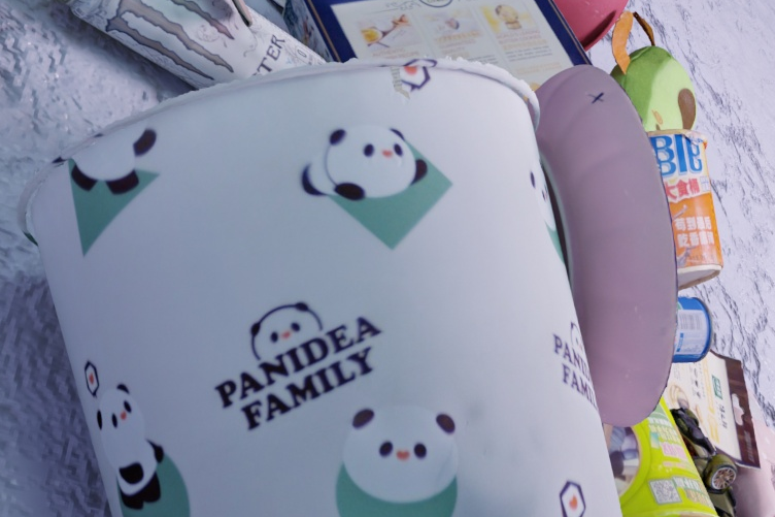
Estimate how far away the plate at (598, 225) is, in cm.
50.1
